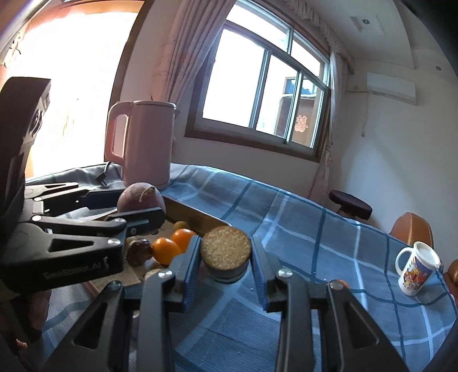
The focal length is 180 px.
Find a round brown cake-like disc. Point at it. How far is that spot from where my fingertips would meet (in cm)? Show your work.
Where the fingertips would meet: at (225, 244), depth ≈ 12.9 cm
Round brown cake-like disc: at (225, 247), depth ≈ 11.0 cm
Ahead = object depth - fingertip depth = 11.0 - 12.9 = -1.9 cm
Right of the fingertips ≈ 0.0 cm
Down from the fingertips ≈ -0.3 cm
Total distance = √(ahead² + right² + down²) = √((-1.9)² + 0.0² + (-0.3)²) = 1.9 cm
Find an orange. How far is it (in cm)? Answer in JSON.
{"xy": [166, 249], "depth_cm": 20.3}
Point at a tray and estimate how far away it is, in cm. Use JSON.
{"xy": [201, 222], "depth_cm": 28.6}
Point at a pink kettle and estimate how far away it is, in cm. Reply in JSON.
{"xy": [145, 159], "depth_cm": 39.7}
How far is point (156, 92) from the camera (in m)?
0.882
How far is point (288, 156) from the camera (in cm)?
179.9
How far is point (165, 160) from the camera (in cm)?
43.6
